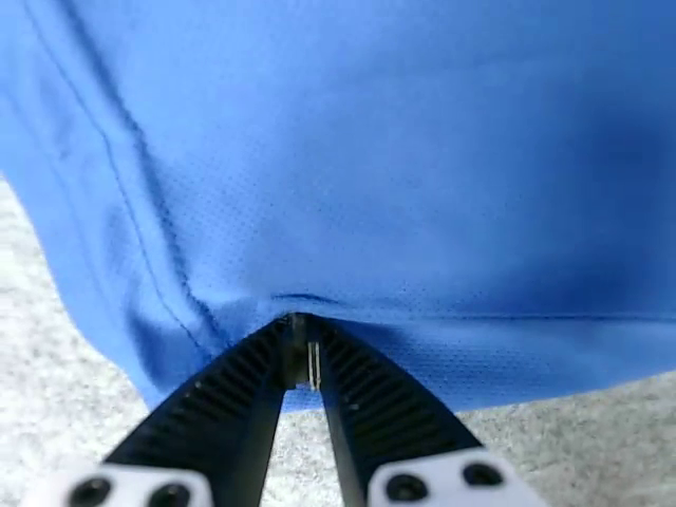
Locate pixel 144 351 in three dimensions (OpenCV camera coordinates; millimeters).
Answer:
(-45, 25, 120)

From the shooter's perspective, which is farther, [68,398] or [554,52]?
[68,398]

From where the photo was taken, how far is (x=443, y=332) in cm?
12.1

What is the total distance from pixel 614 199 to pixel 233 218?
0.282 feet

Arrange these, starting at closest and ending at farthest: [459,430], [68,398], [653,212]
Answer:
[459,430]
[653,212]
[68,398]

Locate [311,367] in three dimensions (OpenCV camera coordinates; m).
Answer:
(-0.004, 0.030, 0.120)

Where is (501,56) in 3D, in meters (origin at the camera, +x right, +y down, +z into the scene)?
(0.035, -0.038, 0.096)

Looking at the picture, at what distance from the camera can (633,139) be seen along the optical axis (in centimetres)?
10.3

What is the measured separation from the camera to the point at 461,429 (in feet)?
0.285

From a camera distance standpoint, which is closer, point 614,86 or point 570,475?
point 614,86

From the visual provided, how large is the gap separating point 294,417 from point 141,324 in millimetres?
52

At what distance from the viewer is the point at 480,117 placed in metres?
0.101

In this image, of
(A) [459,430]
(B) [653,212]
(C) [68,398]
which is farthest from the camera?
(C) [68,398]

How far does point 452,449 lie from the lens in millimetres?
82

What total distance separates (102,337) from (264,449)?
0.050m

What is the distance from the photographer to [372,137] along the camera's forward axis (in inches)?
4.07

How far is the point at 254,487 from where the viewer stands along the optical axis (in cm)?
9.2

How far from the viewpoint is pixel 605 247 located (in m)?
0.114

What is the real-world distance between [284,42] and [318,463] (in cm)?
12.0

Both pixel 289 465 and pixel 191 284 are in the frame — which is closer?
pixel 191 284

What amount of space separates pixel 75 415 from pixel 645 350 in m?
0.156

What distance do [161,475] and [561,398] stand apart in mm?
112

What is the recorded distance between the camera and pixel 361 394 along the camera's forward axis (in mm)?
97
